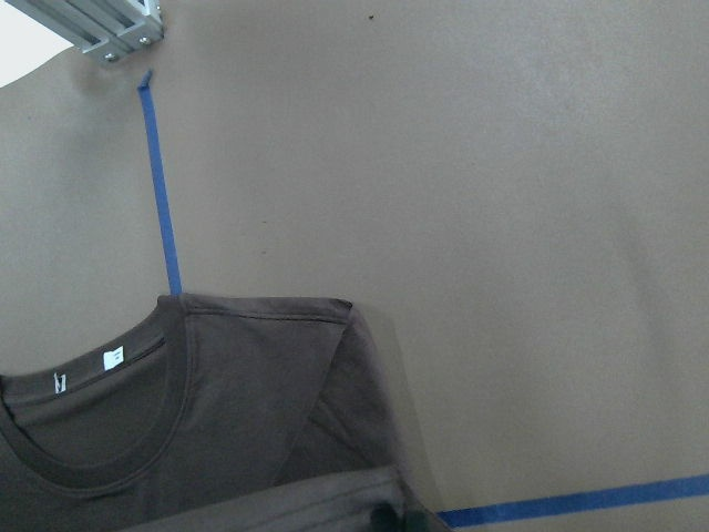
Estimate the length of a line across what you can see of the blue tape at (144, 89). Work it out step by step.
Real span ≈ 17.5 cm
Opposite edges: (144, 76), (174, 293)
Span in the image = √((174 - 144)² + (293 - 76)²) = 219 px
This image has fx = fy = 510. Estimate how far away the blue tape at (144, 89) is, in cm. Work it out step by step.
Distance from the camera = focal length · real span / span in the image = 510 · 17.5 / 219 = 40.8 cm
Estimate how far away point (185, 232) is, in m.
0.377
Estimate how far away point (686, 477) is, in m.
0.265
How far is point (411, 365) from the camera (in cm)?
31.5
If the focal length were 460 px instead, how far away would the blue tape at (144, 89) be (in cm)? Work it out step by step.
Distance from the camera = focal length · real span / span in the image = 460 · 17.5 / 219 = 36.8 cm
